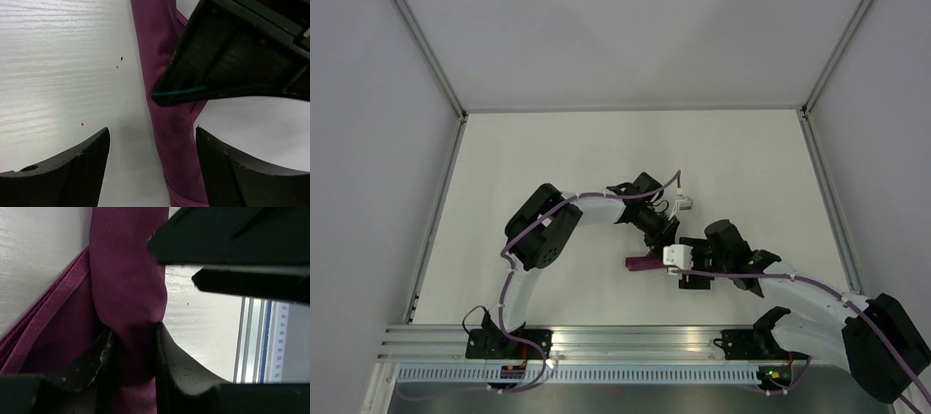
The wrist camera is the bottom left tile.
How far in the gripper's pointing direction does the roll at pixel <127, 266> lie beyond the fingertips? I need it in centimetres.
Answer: 1.2
